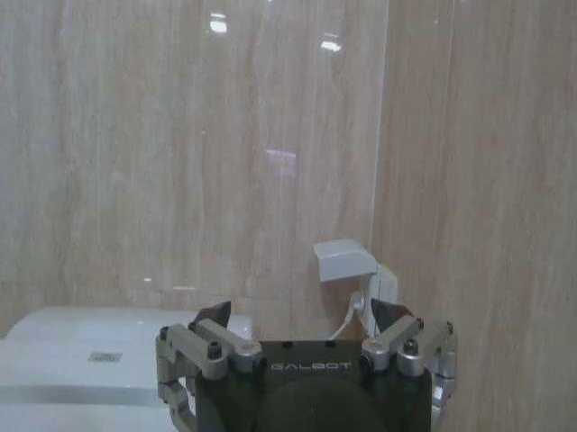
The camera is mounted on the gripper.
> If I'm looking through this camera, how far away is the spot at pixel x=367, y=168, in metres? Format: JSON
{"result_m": 0.652}
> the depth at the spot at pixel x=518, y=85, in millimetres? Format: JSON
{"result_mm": 297}
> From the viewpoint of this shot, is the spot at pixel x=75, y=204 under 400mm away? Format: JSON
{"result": false}
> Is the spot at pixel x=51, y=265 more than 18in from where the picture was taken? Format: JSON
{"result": true}
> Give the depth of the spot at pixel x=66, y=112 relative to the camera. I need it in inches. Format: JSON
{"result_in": 23.6}
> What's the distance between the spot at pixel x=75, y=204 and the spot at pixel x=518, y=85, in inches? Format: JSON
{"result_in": 30.2}
